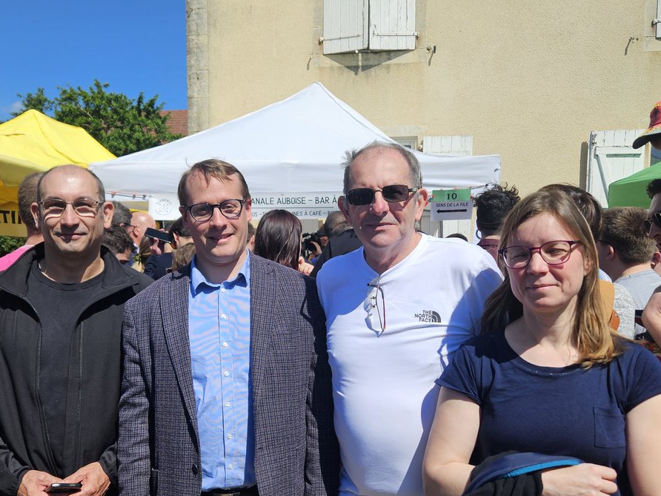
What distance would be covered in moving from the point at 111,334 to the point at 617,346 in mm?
1572

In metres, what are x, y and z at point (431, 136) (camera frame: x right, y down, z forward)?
(1.45, -1.61, 8.48)

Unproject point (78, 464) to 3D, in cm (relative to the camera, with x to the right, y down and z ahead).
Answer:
(-87, 75, 189)

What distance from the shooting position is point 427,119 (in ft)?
28.0

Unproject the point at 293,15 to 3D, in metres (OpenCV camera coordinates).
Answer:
(-0.57, -3.44, 8.69)

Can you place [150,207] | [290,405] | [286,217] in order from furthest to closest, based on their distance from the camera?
[150,207]
[286,217]
[290,405]

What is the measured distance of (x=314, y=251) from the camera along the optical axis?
5626 millimetres

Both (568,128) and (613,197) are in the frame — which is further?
(568,128)

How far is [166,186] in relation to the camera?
4.52m

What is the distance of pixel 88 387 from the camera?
75.0 inches

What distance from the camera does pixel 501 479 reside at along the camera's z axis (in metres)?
1.33

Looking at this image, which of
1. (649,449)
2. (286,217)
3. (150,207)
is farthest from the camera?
(150,207)

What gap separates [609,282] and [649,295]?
2.94 feet

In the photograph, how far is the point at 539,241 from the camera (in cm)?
150

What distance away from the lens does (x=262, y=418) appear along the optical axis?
175 centimetres

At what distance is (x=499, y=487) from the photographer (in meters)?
1.32

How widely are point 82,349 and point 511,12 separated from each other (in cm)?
802

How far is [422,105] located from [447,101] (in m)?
0.35

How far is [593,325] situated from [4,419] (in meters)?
1.87

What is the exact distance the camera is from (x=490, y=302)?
1.69 metres

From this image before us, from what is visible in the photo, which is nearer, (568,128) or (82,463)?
(82,463)

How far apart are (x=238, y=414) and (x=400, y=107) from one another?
7.39 meters

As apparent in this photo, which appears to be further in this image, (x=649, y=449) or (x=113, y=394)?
(x=113, y=394)
